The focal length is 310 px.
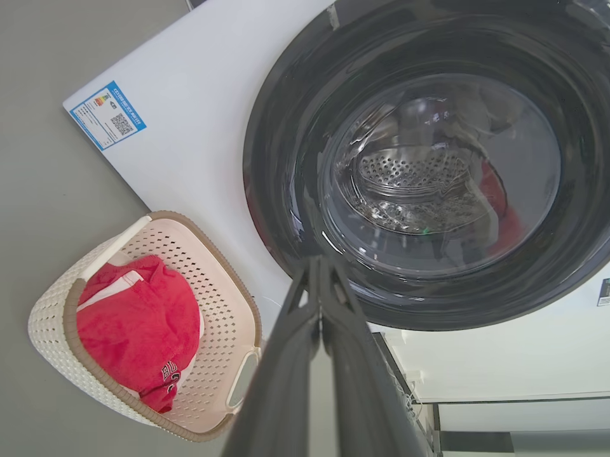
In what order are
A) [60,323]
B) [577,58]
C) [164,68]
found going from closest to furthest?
1. [577,58]
2. [60,323]
3. [164,68]

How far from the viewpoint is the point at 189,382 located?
0.527 m

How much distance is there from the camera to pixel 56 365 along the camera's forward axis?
1.243ft

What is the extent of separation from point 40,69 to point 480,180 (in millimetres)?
662

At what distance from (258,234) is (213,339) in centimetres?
22.1

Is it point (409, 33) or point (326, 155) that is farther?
point (326, 155)

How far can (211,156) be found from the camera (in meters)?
0.453

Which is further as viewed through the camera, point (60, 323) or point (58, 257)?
point (58, 257)

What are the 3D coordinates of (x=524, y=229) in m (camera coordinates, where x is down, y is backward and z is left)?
(0.002, -0.401, -0.298)

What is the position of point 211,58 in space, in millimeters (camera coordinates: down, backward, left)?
(-200, -361, 109)

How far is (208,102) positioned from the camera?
398mm

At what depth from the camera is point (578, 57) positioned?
10.00 inches

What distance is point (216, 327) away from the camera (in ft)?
1.844

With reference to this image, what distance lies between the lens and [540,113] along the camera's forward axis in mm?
309

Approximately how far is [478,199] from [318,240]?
0.773 ft

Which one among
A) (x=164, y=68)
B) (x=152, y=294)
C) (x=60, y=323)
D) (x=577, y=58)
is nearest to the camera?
(x=577, y=58)

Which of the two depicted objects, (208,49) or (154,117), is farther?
(154,117)

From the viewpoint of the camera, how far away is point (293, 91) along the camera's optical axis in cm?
33.7

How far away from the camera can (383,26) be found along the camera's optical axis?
0.920ft

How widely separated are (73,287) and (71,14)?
0.504 meters

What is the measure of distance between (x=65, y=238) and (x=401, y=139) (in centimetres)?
48.5

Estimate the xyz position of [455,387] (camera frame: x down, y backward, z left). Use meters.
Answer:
(0.889, -1.685, -0.839)

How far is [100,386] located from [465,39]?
1.694 feet
